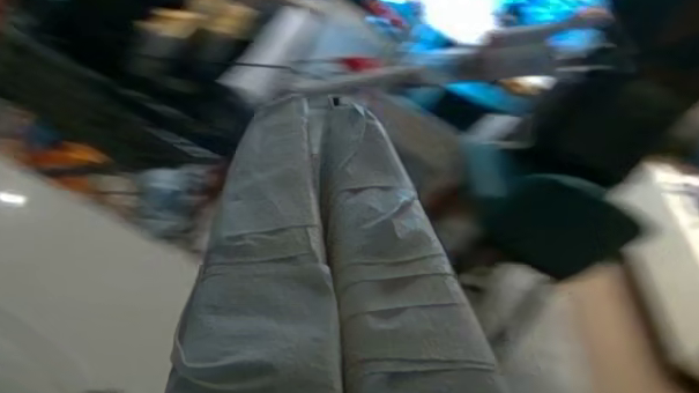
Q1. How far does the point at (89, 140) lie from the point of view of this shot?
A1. Looks like 1343 mm.

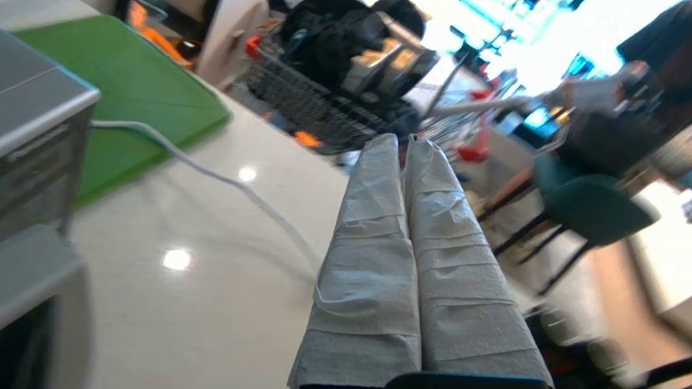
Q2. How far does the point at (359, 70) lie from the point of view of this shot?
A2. Looks like 1315 mm.

